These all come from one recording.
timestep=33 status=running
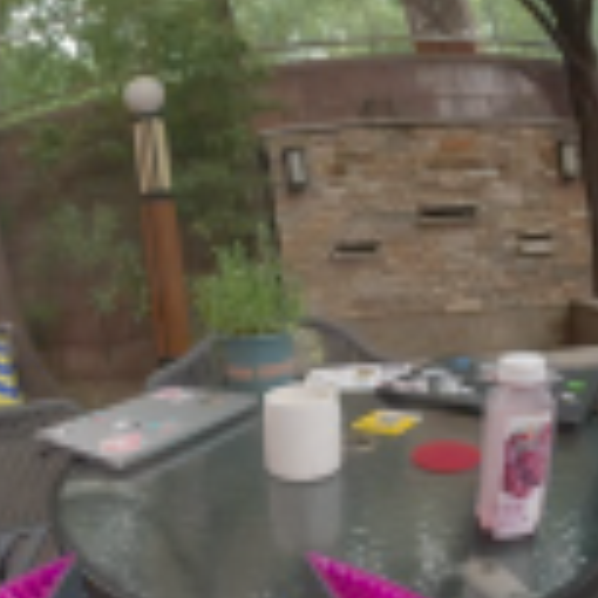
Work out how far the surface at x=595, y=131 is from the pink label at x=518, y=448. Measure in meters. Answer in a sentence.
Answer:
The direct distance between the surface at x=595, y=131 and the pink label at x=518, y=448 works out to 4.02 m.
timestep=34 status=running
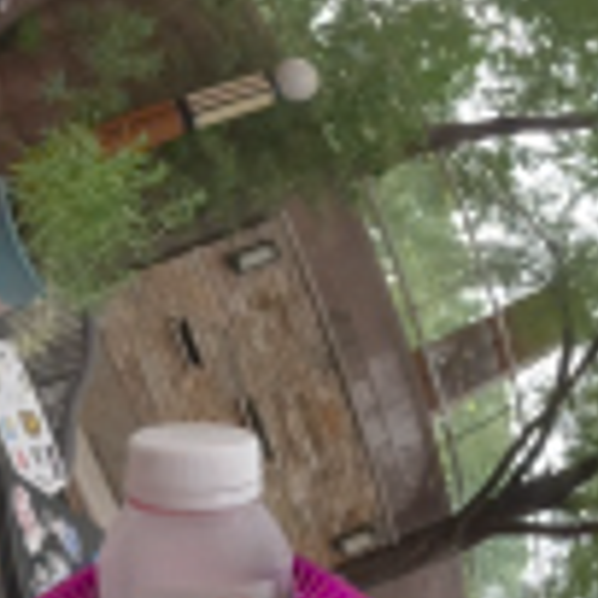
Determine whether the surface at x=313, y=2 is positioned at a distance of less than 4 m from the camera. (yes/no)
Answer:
Yes.
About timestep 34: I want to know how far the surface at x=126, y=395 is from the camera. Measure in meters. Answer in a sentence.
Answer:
Relative to the camera, the surface at x=126, y=395 sits at a depth of 3.13 m.
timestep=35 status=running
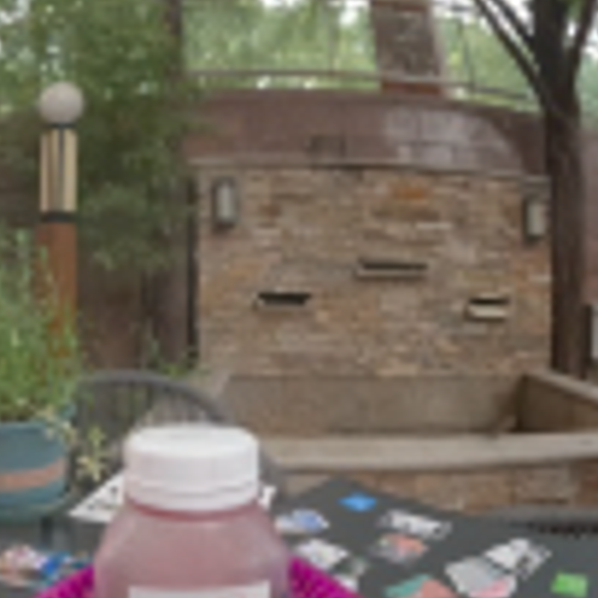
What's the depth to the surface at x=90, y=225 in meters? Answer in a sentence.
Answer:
The distance from the camera to the surface at x=90, y=225 is 2.63 m.
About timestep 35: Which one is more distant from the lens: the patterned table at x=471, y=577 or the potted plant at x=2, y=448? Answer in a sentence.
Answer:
Between the patterned table at x=471, y=577 and the potted plant at x=2, y=448, the one lying at greater depth is the potted plant.
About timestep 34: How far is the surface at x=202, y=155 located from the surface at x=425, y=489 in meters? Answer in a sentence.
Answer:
The vector from the surface at x=202, y=155 to the surface at x=425, y=489 has a length of 2.83 m.
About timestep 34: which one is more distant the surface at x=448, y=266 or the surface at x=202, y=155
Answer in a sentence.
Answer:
Ranking the surface at x=448, y=266 and the surface at x=202, y=155 by depth, the farther comes out as the surface at x=448, y=266.
